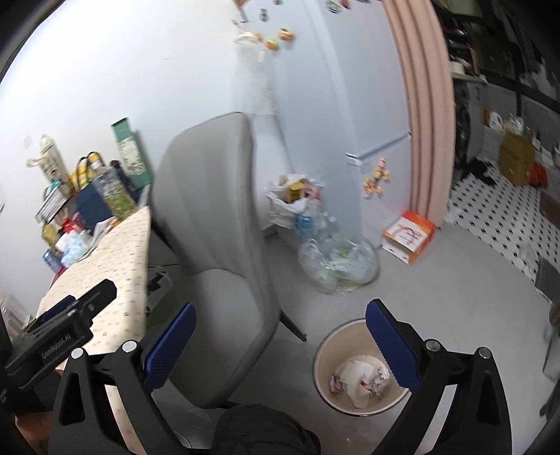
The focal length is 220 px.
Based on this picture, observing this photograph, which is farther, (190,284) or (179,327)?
(190,284)

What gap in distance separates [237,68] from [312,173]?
0.691m

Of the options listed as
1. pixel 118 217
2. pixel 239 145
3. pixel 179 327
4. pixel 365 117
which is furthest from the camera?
pixel 365 117

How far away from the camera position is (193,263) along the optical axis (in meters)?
0.721

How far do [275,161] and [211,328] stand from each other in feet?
3.142

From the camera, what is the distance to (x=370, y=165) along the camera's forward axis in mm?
785

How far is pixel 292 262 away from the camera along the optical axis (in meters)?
1.239

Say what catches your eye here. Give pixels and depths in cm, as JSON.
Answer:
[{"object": "white fridge", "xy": [349, 105], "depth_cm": 60.3}, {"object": "round cream waste bin", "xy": [323, 352], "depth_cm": 45.3}, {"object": "orange-and-white box", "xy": [407, 238], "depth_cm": 97.5}, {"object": "grey padded chair", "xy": [217, 245], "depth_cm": 65.6}]

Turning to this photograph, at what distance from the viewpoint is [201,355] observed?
0.494 m

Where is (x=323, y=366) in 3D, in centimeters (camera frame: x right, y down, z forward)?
(10.7, 31.1, 45.6)

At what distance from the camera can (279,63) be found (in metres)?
0.706

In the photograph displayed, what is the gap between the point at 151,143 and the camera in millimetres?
838

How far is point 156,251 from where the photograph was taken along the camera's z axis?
1127 mm

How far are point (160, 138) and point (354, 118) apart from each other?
0.873 m

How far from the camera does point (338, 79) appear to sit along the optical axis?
55.0cm

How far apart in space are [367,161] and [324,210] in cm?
44.0

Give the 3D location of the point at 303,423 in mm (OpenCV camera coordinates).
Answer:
(92, 709, 603)

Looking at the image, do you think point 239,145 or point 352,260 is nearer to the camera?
point 239,145
